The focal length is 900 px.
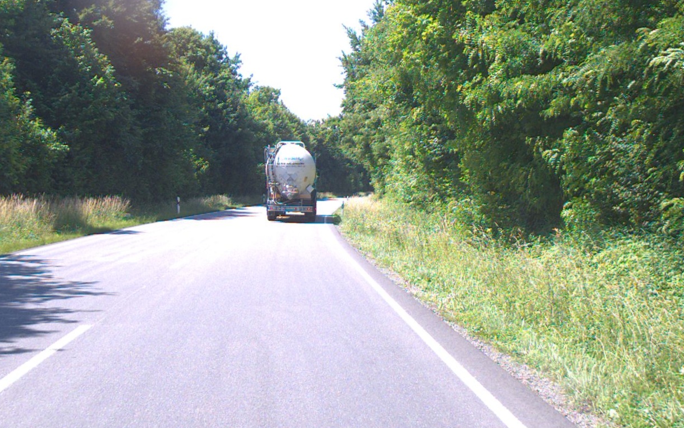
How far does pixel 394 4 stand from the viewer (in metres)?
22.3

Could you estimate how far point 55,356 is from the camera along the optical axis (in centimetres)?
825

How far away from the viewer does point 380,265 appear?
19.7 metres

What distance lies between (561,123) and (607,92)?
362cm

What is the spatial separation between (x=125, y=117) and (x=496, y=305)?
3855 centimetres

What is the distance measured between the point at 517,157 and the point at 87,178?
28937 mm

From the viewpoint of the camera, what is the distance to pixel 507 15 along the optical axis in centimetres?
1806

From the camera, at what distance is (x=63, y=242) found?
1021 inches

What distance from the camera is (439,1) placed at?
2068cm

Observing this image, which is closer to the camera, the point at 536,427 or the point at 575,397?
the point at 536,427

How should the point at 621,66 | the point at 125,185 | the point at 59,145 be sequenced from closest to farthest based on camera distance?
1. the point at 621,66
2. the point at 59,145
3. the point at 125,185

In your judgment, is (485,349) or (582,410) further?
(485,349)

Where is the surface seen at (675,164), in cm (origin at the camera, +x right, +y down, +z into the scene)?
(483, -69, 1324)

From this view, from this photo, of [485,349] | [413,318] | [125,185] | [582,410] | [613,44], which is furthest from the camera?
[125,185]

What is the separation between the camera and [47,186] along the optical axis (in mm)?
37890

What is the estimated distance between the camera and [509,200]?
24.3 meters

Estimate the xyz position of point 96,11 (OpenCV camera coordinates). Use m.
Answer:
(-13.20, -10.31, 47.52)

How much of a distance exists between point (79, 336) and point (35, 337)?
445 millimetres

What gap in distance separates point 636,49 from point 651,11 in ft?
8.12

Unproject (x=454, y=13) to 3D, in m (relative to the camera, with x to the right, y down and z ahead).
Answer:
(2.81, -4.79, 22.51)

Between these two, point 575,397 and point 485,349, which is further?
point 485,349

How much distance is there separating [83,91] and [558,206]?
28543 millimetres

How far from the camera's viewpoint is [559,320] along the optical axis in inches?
411
